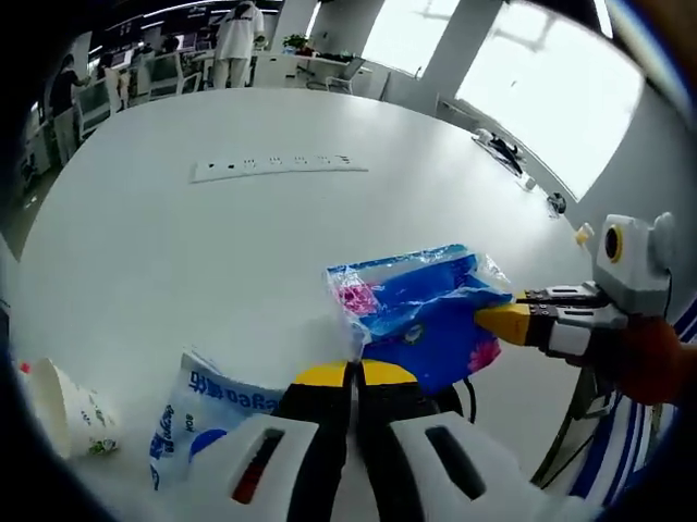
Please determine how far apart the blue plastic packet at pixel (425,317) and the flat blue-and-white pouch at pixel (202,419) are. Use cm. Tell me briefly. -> ~17.7 centimetres
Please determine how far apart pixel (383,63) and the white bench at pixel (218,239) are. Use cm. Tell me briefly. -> ~393.0 centimetres
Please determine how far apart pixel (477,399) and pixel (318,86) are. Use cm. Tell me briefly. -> ~335.0 centimetres
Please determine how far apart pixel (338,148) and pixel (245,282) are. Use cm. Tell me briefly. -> ~32.5 centimetres
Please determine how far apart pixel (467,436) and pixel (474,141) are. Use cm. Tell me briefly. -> ~133.4 centimetres
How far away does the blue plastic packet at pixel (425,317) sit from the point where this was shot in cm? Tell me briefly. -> Estimated at 14.0 centimetres.
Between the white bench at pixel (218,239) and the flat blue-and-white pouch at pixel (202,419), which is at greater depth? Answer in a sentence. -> I'd go with the white bench.
